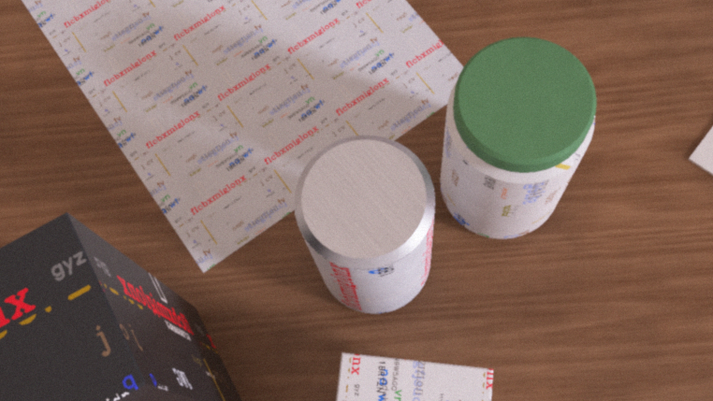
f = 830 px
Work out whether the point at (x=451, y=192) or the jar located at (x=515, y=135) is the more distant one. the point at (x=451, y=192)
Would you say the can located at (x=368, y=221) sits under 900 millimetres away from the camera? yes
Which is closer to the camera if you compare the point at (x=50, y=269) and the point at (x=536, y=219)? The nearer one is the point at (x=50, y=269).
What's the spatial distance between the jar located at (x=515, y=135) and the point at (x=711, y=21)? Just about 231 millimetres.
Camera distance of the point at (x=711, y=21)? Estimated at 533 millimetres.
500 millimetres — is the point at (x=26, y=388) closer than that to the camera? yes
I want the one farther from the camera, the point at (x=107, y=34) or the point at (x=22, y=247). The point at (x=107, y=34) sits farther back.
